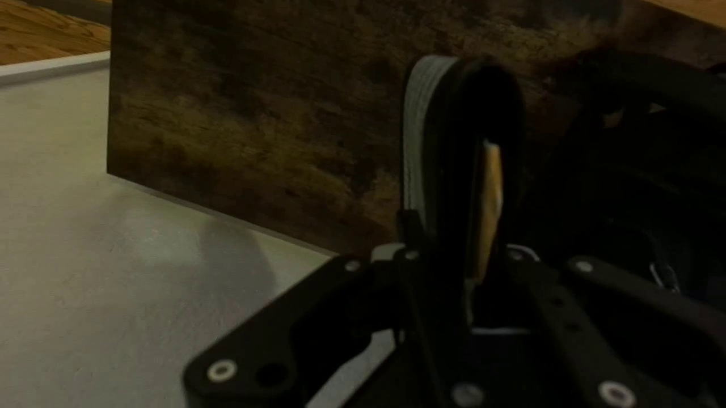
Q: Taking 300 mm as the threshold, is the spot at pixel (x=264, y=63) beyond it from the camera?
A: Yes
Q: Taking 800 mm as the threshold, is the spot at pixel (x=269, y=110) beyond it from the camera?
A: No
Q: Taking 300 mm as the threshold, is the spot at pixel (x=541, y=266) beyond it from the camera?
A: No
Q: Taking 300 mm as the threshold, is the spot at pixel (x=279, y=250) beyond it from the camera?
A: Yes
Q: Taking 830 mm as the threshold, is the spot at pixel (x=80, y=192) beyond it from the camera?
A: No
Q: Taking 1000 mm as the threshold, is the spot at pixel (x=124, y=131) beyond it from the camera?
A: No
